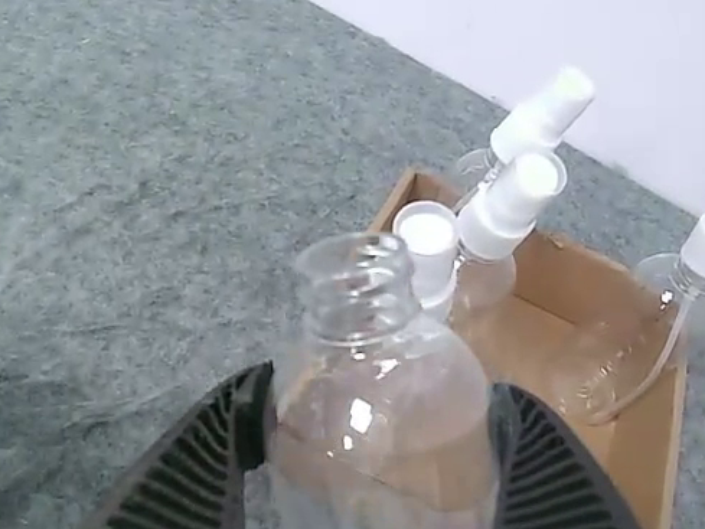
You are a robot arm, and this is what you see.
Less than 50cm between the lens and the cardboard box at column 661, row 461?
yes
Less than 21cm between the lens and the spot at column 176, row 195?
no
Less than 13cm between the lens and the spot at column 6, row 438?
no
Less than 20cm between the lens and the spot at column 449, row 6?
no
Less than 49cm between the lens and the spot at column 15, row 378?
yes
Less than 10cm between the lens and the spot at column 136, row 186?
no
